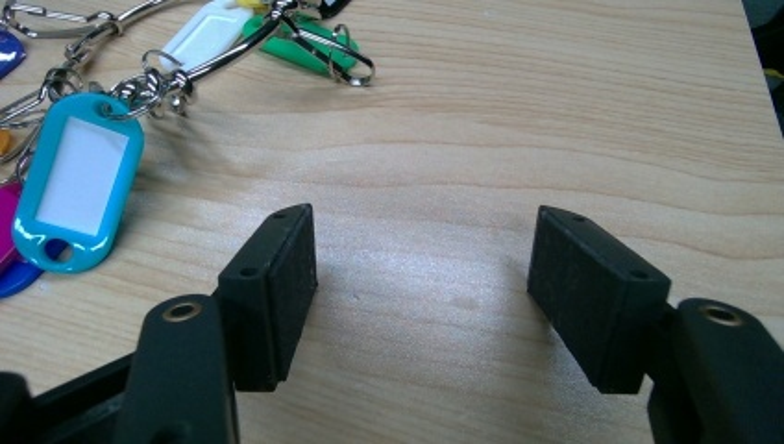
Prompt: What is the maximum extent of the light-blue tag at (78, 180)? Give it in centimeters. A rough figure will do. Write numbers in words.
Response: Five centimetres

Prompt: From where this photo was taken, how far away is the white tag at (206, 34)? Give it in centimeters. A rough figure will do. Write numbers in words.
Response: Fifteen centimetres

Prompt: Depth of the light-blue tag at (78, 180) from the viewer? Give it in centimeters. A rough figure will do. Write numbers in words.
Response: Ten centimetres

